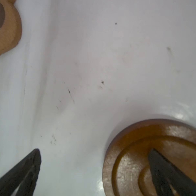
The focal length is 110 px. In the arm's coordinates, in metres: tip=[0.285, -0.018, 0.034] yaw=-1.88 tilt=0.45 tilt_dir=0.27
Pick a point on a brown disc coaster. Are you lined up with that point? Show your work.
Brown disc coaster: pixel (127, 161)
Spot straight below the gripper: (97, 141)
Gap right in the image: about 0.030 m
Gap up in the image: about -0.011 m
Image right, in the arm's axes = (cos(yaw), sin(yaw)) = (cos(-1.88), sin(-1.88)) = (-0.304, -0.953)
Image up, in the arm's axes = (-sin(yaw), cos(yaw)) = (0.953, -0.304)
Move = gap right * image right + gap up * image up = 0.030 * (-0.304, -0.953) + (-0.011) * (0.953, -0.304) = (-0.020, -0.025) m
New position = tip + move = (0.285, -0.018) + (-0.020, -0.025) = (0.265, -0.043) m
Length of the move = sqrt((-0.020)^2 + (-0.025)^2) = 0.032 m
Lined up (within 0.02 m)? 0.032 >= 0.02, so no
